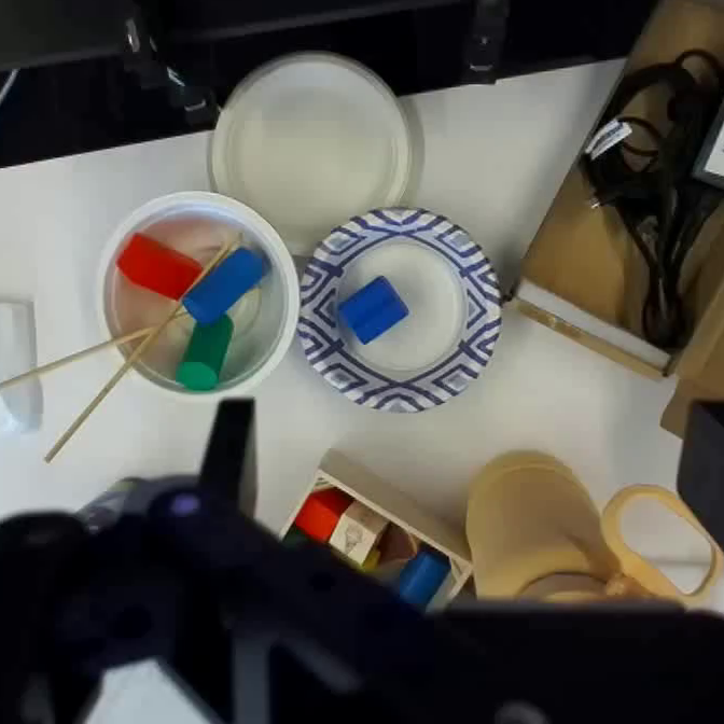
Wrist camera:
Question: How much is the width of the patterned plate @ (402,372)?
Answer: ~15.2 centimetres

